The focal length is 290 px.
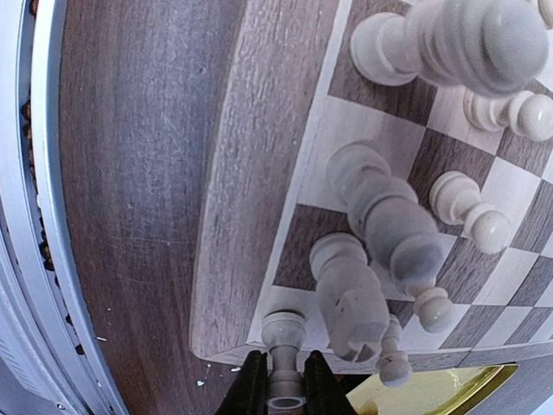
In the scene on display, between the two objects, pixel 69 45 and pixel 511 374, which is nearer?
pixel 69 45

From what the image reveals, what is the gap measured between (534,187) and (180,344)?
183 mm

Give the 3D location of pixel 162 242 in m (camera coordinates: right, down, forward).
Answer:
(-0.049, 0.015, 0.114)

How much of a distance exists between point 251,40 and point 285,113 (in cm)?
2.0

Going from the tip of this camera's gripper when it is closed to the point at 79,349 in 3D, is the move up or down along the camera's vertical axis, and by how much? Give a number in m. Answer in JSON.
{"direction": "down", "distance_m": 0.044}

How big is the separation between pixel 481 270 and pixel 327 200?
7.5 centimetres

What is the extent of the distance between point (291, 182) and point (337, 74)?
0.101ft

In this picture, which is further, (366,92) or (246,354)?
(246,354)

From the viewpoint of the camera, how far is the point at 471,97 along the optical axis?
0.066m

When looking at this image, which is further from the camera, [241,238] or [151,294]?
[151,294]

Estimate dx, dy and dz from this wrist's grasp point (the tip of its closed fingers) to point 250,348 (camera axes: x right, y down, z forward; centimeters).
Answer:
(-1.4, 0.3, 1.7)

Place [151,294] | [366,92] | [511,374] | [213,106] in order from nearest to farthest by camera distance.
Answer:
1. [366,92]
2. [213,106]
3. [151,294]
4. [511,374]

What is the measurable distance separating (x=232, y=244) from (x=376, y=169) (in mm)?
47

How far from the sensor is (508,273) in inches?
3.91

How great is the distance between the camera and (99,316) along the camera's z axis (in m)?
0.134

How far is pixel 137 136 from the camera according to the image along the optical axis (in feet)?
0.310

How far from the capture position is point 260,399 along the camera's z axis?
68 mm

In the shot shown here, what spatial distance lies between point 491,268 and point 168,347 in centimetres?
16.7

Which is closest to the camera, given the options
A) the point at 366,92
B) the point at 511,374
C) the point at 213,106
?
the point at 366,92

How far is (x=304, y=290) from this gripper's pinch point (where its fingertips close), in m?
0.027

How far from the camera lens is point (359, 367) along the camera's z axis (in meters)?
0.119

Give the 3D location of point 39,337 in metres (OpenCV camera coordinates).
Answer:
(-0.171, 0.094, 0.144)

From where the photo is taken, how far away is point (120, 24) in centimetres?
7.7

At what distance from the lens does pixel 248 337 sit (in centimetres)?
10.5

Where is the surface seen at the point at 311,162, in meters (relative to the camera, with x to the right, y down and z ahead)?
(0.008, -0.011, 0.077)

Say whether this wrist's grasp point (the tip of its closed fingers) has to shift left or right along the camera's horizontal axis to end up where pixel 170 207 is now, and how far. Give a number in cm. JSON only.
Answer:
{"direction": "left", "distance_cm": 4.4}

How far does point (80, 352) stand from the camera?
15.3cm
